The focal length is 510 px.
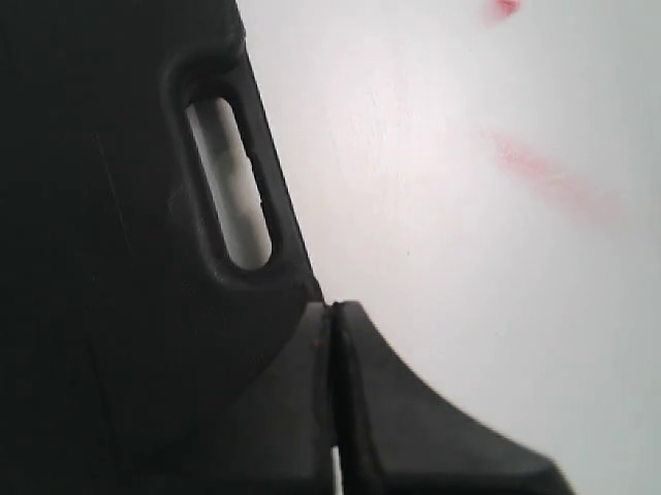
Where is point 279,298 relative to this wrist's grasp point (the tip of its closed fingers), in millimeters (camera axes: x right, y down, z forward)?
(-24, 2, 111)

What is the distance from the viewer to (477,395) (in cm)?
30.9

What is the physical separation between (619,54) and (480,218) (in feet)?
0.538

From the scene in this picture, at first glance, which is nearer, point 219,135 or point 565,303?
point 219,135

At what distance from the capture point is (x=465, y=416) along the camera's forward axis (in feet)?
0.234

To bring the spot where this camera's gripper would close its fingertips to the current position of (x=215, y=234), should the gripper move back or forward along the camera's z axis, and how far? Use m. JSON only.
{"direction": "forward", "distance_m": 0.108}

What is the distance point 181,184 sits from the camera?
0.741 ft

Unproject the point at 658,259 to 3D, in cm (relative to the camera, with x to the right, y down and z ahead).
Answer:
(22.6, 2.4, 35.1)

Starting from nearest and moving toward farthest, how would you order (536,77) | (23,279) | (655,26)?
(23,279)
(536,77)
(655,26)

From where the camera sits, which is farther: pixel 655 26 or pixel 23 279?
pixel 655 26

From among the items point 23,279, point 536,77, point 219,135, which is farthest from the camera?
point 536,77

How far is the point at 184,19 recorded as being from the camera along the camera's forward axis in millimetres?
233

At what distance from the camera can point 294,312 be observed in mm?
232

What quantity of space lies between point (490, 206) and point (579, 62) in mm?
126

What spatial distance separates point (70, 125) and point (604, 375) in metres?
0.339

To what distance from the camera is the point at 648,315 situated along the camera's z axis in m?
0.345

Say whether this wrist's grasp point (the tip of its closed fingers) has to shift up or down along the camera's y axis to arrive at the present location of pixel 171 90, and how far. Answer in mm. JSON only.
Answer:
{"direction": "up", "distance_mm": 92}

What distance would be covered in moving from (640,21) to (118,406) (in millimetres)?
414

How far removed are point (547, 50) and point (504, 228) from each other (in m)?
0.129

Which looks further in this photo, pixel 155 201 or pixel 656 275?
pixel 656 275

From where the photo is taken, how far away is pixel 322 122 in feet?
0.993

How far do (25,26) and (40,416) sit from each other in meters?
0.161

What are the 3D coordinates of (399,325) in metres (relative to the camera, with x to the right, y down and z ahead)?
(0.042, 0.060, 0.301)

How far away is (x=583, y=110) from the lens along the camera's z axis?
34.9cm

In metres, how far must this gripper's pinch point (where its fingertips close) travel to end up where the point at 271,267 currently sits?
0.116

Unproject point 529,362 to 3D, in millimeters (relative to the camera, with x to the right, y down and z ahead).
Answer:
(125, 86, 320)

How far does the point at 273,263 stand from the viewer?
0.232 meters
